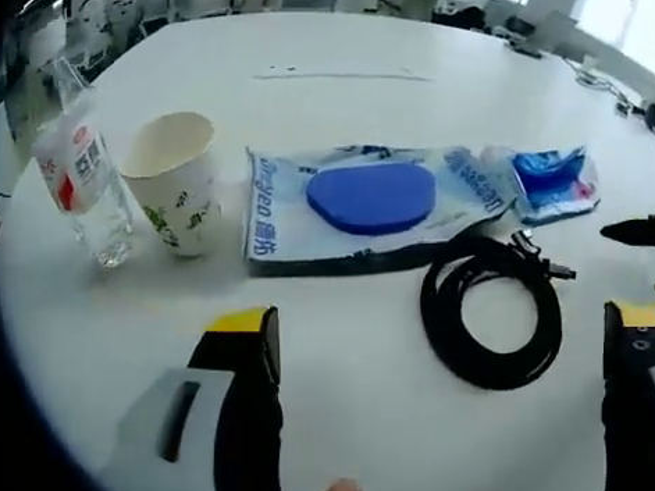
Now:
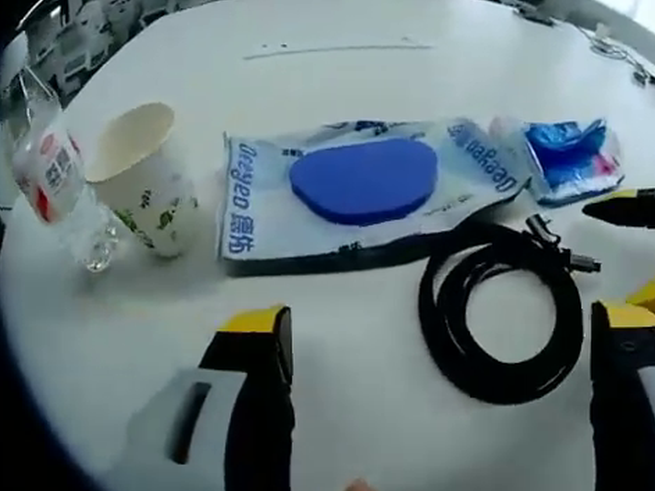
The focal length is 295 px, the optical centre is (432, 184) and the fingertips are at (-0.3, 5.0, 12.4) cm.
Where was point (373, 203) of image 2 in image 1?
[381, 217]
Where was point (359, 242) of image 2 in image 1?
[371, 249]
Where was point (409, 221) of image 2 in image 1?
[413, 233]
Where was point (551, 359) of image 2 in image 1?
[536, 349]
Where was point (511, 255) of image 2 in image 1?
[498, 264]
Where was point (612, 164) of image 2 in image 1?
[589, 189]
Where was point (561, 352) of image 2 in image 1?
[544, 344]
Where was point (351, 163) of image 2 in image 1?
[360, 182]
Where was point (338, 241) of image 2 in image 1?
[352, 247]
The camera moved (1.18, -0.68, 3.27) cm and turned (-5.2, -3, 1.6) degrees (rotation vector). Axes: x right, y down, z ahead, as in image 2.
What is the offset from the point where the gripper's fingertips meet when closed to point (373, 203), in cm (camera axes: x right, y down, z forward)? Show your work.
In image 1: (381, 217)
Lens distortion: small
Without the rotation = (381, 217) rotated by (5.2, 3, -1.6) degrees = (398, 191)
Parallax in x = 398 - 373 = 25 px
Pixels from centre = 398 - 432 = -34 px
Depth = (focal length * move right - pixels from centre * move ahead) / parallax = (295 * 1.18 - (-34) * 3.27) / 25 = (348.1 - (-111.18)) / 25 = 459.28 / 25 = 18.4 cm
Right of the camera = (x - centre x) * depth / focal length = (373 - 432) * 18.4 / 295 = -3.7 cm
Down from the camera = (y - centre y) * depth / focal length = (203 - 184) * 18.4 / 295 = 1.2 cm
From the fingertips = (right, down, depth) - fingertips = (-3.7, 1.2, 18.4) - (-0.3, 5.0, 12.4) = (-3.4, -3.8, 6.0) cm
Is that point where the fingertips would close? no
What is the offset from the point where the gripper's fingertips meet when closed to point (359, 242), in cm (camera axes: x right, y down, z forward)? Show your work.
In image 1: (371, 249)
Lens distortion: small
Without the rotation = (371, 249) rotated by (5.2, 3, -1.6) degrees = (389, 222)
Parallax in x = 389 - 359 = 30 px
Pixels from centre = 389 - 432 = -43 px
Depth = (focal length * move right - pixels from centre * move ahead) / parallax = (295 * 1.18 - (-43) * 3.27) / 30 = (348.1 - (-140.61)) / 30 = 488.71 / 30 = 16.3 cm
Right of the camera: about -4.2 cm
Down from the camera: about 3.3 cm
From the fingertips = (right, down, depth) - fingertips = (-4.2, 3.3, 16.3) - (-0.3, 5.0, 12.4) = (-3.9, -1.7, 3.9) cm
Is that point where the fingertips would close? no
